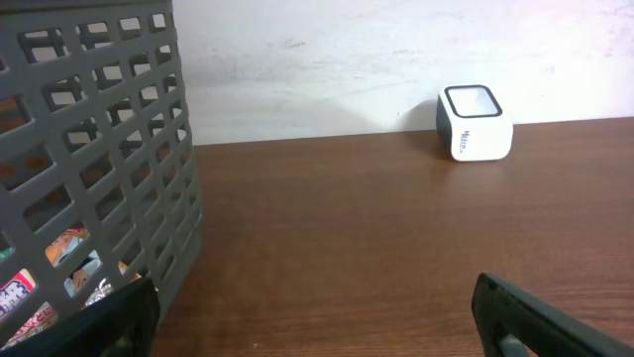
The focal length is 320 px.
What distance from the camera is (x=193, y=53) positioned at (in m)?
0.565

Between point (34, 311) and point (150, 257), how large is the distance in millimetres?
103

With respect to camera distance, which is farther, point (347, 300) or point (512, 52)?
point (512, 52)

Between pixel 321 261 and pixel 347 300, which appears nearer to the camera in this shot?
pixel 347 300

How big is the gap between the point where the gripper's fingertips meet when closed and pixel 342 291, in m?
0.224

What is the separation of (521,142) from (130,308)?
0.616 meters

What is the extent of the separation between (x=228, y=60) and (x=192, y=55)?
6.4 cm

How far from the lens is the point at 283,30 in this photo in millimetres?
542

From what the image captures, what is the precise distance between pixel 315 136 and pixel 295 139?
0.133 feet

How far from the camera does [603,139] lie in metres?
0.531

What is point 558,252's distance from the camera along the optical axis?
0.326 m

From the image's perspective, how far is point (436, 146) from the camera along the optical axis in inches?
21.84

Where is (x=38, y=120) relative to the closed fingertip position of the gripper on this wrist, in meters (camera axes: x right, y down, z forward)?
(-0.130, -0.061, 0.054)

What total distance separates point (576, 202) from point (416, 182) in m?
0.192

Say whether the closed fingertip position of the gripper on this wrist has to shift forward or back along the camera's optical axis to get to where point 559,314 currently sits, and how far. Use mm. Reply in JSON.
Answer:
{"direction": "back", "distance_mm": 27}

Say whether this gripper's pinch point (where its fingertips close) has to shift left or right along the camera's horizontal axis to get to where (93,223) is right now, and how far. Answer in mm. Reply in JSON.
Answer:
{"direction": "left", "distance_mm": 131}

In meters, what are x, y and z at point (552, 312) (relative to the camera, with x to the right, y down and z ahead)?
(0.051, 0.029, 0.069)

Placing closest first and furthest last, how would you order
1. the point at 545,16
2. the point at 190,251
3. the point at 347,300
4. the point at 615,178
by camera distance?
the point at 347,300
the point at 190,251
the point at 615,178
the point at 545,16

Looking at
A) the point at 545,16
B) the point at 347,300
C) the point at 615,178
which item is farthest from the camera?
the point at 545,16

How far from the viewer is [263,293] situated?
1.018ft

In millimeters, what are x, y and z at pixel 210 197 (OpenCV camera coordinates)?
(-156, 27, 466)

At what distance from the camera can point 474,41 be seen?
54.2 centimetres

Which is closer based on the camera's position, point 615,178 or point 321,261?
point 321,261

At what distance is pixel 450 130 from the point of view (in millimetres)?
494

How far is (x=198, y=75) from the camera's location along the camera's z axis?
1.919ft

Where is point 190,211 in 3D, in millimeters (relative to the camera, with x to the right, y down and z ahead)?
(-129, 33, 325)

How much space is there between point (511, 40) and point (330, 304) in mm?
533
